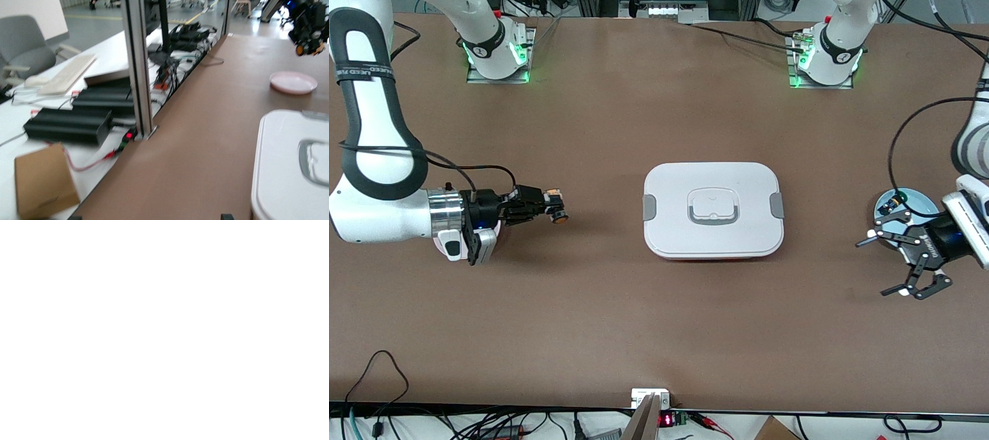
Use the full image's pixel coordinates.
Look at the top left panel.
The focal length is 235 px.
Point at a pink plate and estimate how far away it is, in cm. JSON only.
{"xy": [293, 82], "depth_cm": 98.1}
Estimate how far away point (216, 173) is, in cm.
60.3
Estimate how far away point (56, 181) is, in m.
0.536
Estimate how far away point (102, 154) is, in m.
0.673
